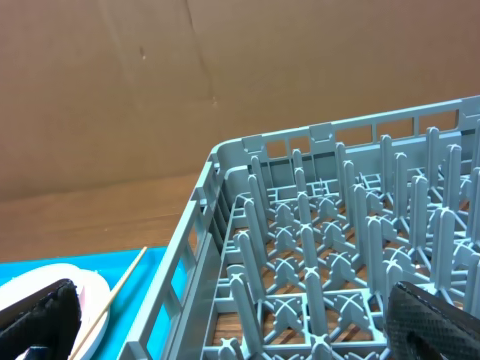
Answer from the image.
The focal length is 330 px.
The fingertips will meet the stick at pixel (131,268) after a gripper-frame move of 0.118 metres left, 0.178 metres down and 0.225 metres forward.
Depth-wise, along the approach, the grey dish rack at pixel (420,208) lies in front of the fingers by 0.193 metres.
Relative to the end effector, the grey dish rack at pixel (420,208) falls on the right.
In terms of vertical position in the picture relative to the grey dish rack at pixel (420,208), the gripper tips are further down.
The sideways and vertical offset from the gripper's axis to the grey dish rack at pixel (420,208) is 0.175 metres right and 0.080 metres down.
